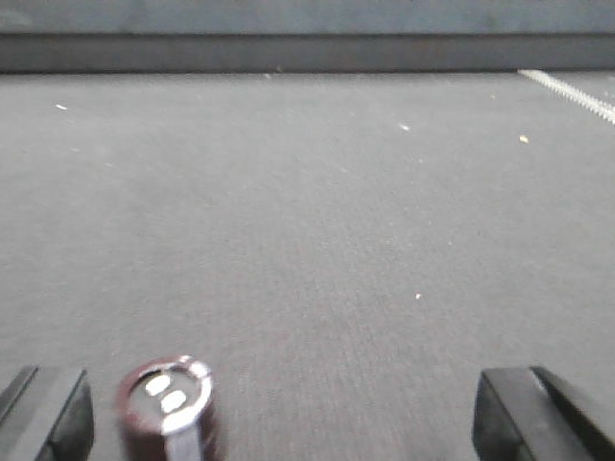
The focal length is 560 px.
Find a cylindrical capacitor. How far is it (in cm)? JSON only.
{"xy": [169, 429], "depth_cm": 14.7}
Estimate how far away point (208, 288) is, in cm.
26.9
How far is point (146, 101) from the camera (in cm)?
47.9
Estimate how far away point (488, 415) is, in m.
0.10
